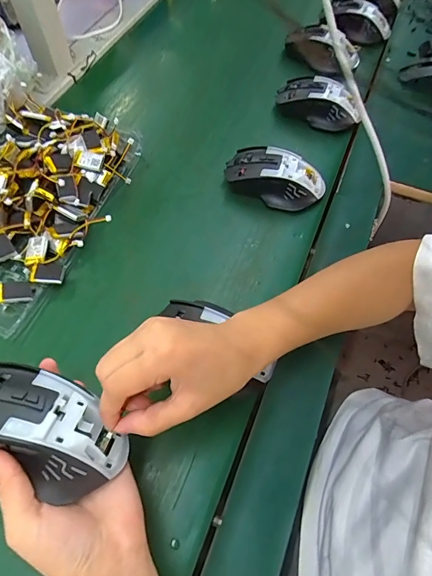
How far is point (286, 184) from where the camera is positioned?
1.414 ft

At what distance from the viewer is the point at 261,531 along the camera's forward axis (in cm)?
28.4

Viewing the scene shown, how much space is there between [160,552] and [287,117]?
520mm

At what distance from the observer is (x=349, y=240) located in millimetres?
433

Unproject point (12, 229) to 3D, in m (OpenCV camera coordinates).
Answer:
(-0.216, -0.062, 0.412)

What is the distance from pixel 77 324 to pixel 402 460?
14.44 inches

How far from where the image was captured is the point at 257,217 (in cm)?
44.7

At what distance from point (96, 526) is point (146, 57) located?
3.817 ft

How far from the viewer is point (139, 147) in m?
0.486

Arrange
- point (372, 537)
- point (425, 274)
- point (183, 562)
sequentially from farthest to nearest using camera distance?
1. point (372, 537)
2. point (425, 274)
3. point (183, 562)

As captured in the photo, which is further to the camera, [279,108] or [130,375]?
[279,108]

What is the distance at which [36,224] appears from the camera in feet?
1.388

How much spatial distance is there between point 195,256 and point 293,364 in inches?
6.24

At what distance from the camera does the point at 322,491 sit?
45.0 cm

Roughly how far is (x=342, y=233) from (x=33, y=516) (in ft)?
1.239

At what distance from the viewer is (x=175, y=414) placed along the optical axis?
251 mm

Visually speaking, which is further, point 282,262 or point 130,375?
point 282,262

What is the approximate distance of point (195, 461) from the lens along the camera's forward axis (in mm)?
318

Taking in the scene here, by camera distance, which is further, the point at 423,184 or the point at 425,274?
the point at 423,184

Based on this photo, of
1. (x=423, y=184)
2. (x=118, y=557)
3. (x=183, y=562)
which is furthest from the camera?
(x=423, y=184)

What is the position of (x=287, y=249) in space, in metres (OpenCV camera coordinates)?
(0.079, -0.042, 0.426)

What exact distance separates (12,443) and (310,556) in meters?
0.364

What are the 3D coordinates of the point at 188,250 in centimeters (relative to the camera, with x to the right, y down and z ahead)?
(-3.1, -4.2, 43.1)
